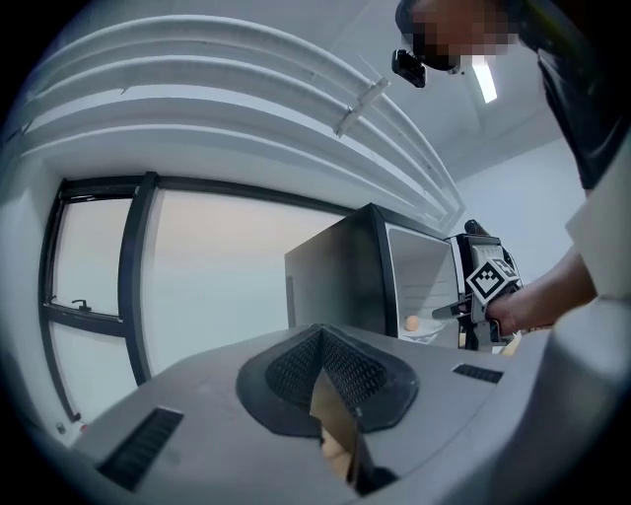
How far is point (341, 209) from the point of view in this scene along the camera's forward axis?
1.301 meters

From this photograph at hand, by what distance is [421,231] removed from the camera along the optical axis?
0.801 ft

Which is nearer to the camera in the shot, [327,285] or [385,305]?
[385,305]

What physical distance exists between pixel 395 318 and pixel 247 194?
3.424 ft

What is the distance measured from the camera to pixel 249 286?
31.89 inches

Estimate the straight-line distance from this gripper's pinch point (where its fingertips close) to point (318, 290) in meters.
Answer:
0.164

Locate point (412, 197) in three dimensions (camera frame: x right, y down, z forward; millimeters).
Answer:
(1149, -657, 1573)

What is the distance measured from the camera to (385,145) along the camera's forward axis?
0.867m

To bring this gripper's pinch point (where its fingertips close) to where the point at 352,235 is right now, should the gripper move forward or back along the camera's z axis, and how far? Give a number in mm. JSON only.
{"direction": "forward", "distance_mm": 92}

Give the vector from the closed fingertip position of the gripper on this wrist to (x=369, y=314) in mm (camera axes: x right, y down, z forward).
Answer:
(56, 24, 62)

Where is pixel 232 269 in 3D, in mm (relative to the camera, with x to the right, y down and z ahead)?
(-489, 102, 783)

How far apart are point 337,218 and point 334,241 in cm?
109.7

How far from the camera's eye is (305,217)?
3.659 feet

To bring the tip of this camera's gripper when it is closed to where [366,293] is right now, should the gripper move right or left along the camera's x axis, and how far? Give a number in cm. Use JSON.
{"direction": "right", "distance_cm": 5.3}

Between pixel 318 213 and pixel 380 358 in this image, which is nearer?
pixel 380 358

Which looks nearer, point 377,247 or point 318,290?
point 377,247

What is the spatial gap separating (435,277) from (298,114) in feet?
3.302

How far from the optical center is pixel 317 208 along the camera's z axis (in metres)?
1.178

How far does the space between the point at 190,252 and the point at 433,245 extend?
3.494 feet

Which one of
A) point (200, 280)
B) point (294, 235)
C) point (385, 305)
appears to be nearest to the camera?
point (385, 305)

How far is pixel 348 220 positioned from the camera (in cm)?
20.9

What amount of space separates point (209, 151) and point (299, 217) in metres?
0.708

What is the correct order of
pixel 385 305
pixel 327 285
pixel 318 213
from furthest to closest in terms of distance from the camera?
pixel 318 213 > pixel 327 285 > pixel 385 305

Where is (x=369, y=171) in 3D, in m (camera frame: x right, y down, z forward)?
(0.445, -0.700, 1.161)

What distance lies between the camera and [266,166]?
76.2cm

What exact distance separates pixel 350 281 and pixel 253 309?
2.530 ft

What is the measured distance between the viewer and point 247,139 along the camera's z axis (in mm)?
668
